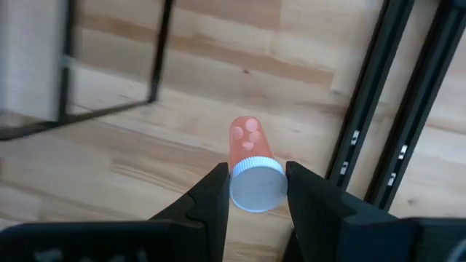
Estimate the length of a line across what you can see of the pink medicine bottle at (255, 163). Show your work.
True span ≈ 2.3 cm
Edge pixels: (229, 165), (279, 163)
Span in pixels = sqrt((279 - 229)^2 + (165 - 163)^2) = 50 px
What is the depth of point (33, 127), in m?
0.284
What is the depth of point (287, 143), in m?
0.282
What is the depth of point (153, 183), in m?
0.295
